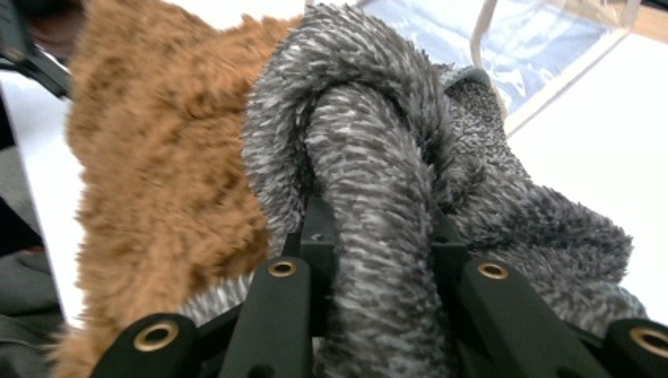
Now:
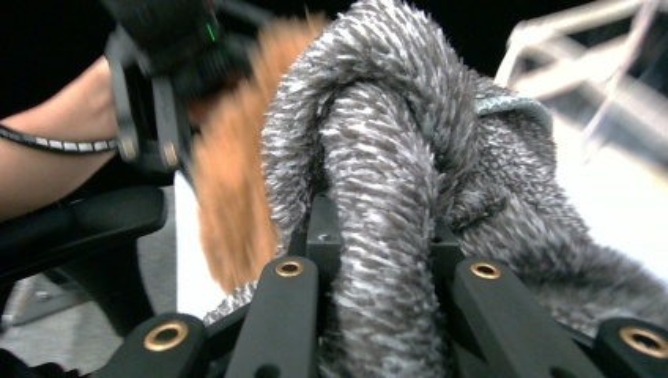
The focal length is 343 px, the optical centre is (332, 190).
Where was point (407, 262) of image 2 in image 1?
moved
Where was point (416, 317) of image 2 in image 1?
moved
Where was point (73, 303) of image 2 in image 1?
out of view
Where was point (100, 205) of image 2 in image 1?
out of view
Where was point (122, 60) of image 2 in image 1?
out of view
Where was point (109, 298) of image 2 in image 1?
out of view
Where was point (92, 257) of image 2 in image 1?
out of view
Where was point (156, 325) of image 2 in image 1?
on the gripper
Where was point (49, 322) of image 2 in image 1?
out of view
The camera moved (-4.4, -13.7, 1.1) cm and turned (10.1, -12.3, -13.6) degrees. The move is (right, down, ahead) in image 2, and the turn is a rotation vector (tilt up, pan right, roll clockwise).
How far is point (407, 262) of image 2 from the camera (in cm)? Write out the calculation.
In image 1: it moved, so can't triangulate
Estimated depth ~ 7.3 cm
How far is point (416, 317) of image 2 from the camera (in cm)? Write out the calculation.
In image 1: it moved, so can't triangulate
Estimated depth ~ 7.0 cm
